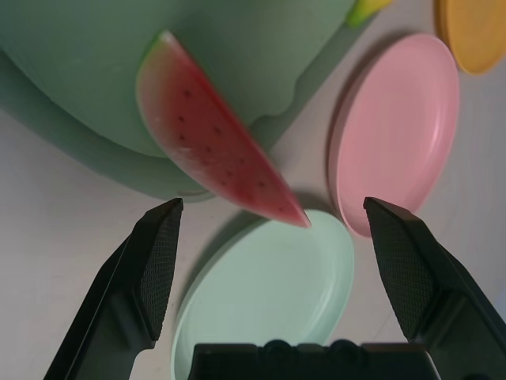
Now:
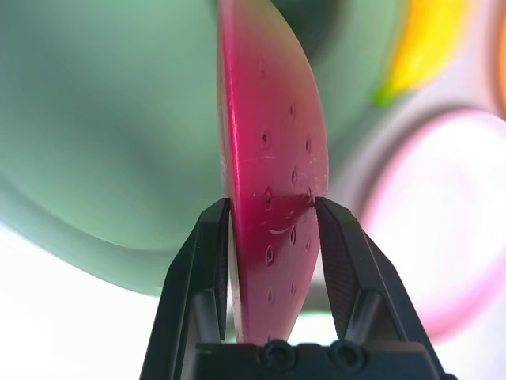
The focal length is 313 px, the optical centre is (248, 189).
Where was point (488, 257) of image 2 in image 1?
[426, 163]
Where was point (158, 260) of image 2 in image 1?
[173, 173]
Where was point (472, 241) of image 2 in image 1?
[416, 150]
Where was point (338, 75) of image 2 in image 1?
out of view
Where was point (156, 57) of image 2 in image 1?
out of view
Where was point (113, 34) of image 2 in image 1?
out of view
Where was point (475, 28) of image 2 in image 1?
out of view
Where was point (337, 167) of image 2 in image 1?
[317, 85]
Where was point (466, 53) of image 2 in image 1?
out of view
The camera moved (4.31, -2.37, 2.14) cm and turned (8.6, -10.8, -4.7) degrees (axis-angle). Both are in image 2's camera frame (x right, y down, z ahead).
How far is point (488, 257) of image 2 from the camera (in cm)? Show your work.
Match in image 1: (426, 163)
Lens distortion: small
Without the rotation = (426, 163) rotated by (-8.6, 10.8, 4.7) degrees = (515, 229)
Shift in y = 229 - 257 = -28 px
Pixels from centre = 229 - 189 = 40 px
Depth = (focal length * move down - pixels from centre * move ahead) / shift = (313 * (-2.37) - 40 * 2.14) / (-28) = (-741.81 - 85.6) / (-28) = -827.41 / (-28) = 29.6 cm
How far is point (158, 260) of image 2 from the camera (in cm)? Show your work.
Match in image 1: (173, 173)
Lens distortion: small
Without the rotation = (173, 173) rotated by (-8.6, 10.8, 4.7) degrees = (233, 216)
Shift in x = 233 - 158 = 75 px
Pixels from centre = 233 - 248 = -15 px
Depth = (focal length * move right - pixels from centre * move ahead) / shift = (313 * 4.31 - (-15) * 2.14) / 75 = (1349.03 - (-32.1)) / 75 = 1381.13 / 75 = 18.4 cm
